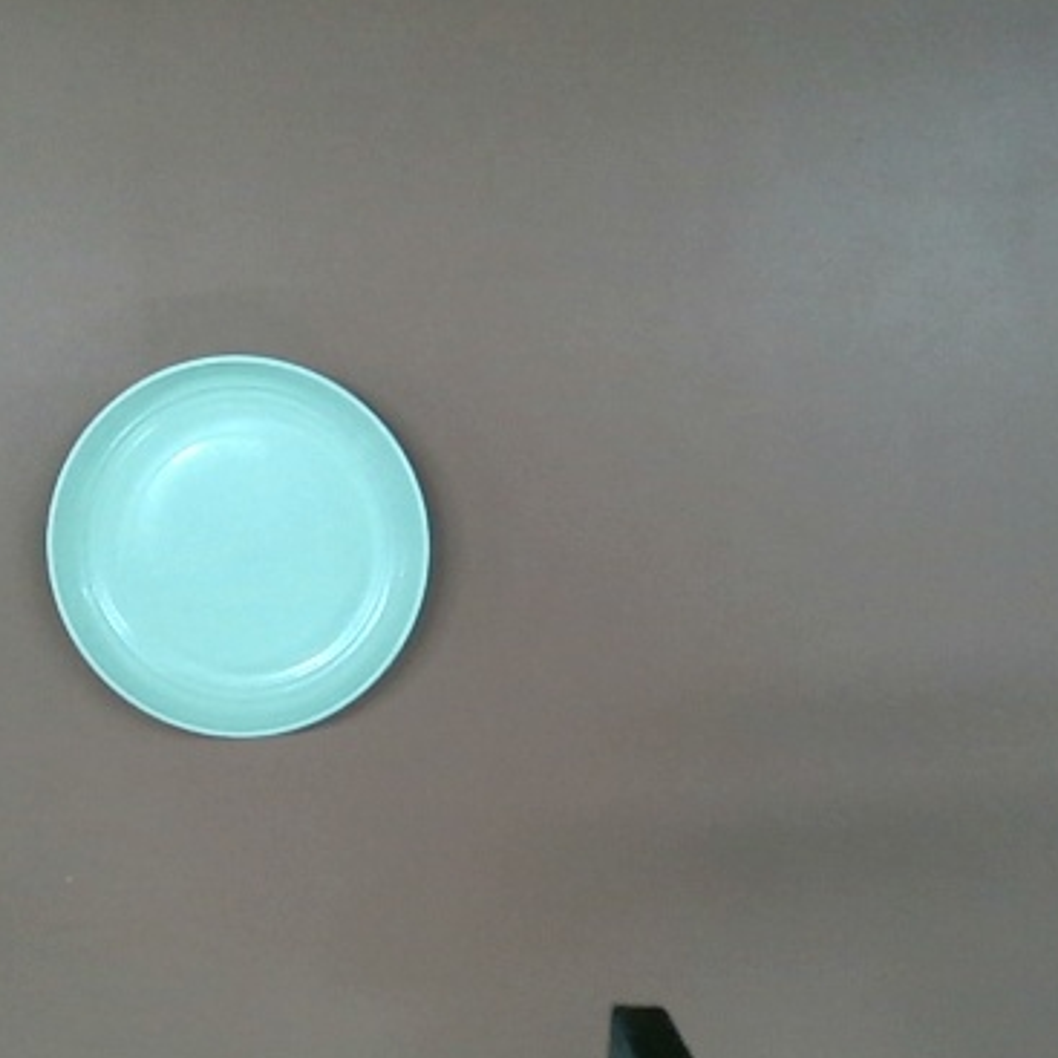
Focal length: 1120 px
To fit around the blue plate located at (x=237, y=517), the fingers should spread 0.197 m.
